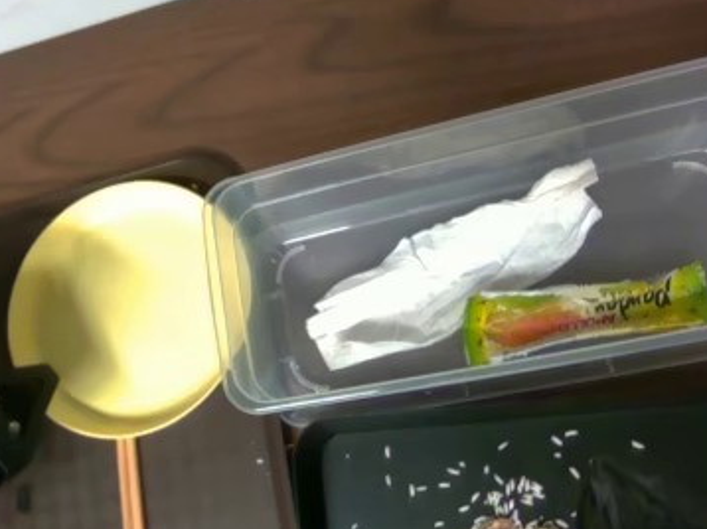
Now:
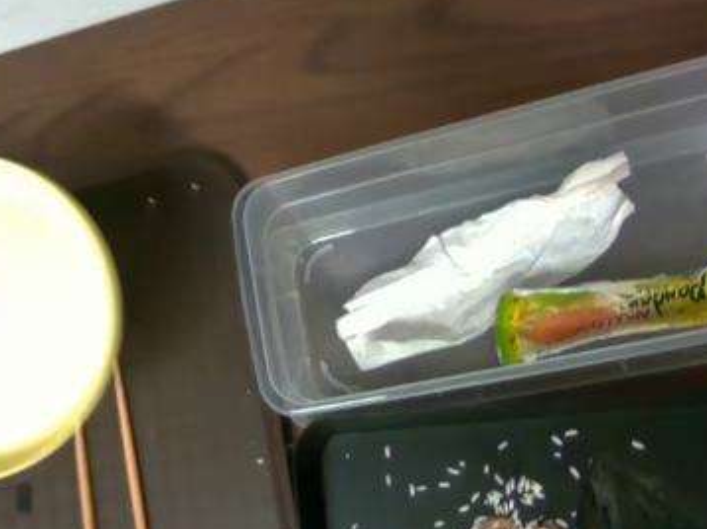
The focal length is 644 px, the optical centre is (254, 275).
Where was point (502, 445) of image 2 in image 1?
[502, 445]
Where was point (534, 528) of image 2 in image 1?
[534, 528]
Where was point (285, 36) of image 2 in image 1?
[285, 36]
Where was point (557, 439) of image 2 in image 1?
[557, 439]
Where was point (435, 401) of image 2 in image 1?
[435, 401]
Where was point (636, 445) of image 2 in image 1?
[636, 445]
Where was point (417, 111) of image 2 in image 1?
[417, 111]
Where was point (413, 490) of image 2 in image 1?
[413, 490]
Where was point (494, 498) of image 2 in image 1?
[494, 498]
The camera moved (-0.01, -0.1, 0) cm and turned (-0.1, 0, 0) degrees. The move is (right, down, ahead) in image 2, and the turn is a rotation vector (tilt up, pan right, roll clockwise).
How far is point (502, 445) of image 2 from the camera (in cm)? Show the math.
Same point in image 1: (502, 445)
Lens distortion: small
Without the rotation = (502, 445) rotated by (0.1, 0, 0) degrees = (502, 444)
Disparity in y = 444 - 445 = -1 px, too small to triangulate
Depth by eye ≈ 38.1 cm
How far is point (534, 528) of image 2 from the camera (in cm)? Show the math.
Same point in image 1: (534, 528)
Lens distortion: small
Without the rotation = (534, 528) rotated by (0.1, 0, 0) degrees = (534, 527)
Disparity in y = 527 - 528 = -1 px, too small to triangulate
Depth by eye ≈ 36.4 cm
